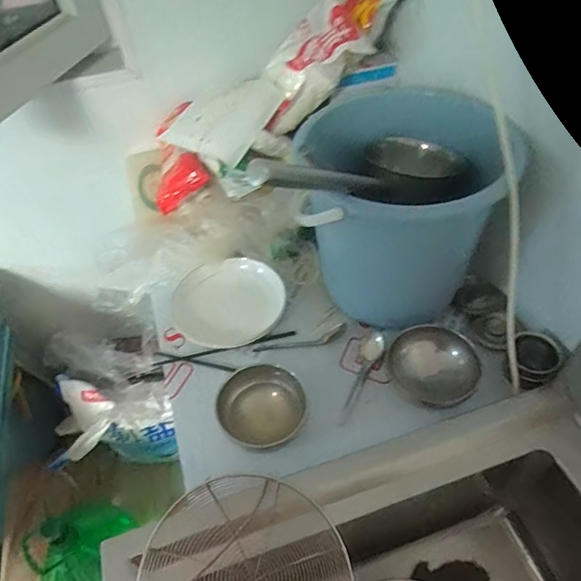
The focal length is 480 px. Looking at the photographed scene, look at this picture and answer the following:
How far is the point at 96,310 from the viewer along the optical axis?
1.407 m

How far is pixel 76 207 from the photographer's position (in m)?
1.320

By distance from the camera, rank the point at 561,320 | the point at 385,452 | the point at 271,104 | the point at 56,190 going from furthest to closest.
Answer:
the point at 56,190
the point at 271,104
the point at 561,320
the point at 385,452

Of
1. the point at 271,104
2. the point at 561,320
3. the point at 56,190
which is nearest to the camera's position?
the point at 561,320

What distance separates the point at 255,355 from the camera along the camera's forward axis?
83.1 cm

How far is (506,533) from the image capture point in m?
0.809

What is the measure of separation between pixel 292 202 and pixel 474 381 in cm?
41.3

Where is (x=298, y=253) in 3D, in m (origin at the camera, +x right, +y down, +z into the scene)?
(0.017, -0.073, 0.946)

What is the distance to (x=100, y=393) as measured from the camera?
1.217 metres

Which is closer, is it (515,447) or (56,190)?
(515,447)

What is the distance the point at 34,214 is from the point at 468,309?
3.656 feet

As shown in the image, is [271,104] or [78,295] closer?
[271,104]

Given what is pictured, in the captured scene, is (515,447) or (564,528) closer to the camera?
(515,447)

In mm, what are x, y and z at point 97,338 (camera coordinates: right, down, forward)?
(-580, 144, 1441)

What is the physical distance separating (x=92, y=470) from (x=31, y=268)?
0.637m

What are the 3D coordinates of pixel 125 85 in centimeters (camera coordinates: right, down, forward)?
(-37.3, -46.2, 108.3)

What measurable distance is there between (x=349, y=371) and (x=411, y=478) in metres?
0.204

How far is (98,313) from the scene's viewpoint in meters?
1.414

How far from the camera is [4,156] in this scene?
1065mm

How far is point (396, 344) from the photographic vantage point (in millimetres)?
766

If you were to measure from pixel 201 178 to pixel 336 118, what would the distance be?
0.314 metres

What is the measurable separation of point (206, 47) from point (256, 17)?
0.160m

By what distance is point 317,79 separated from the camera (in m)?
0.886
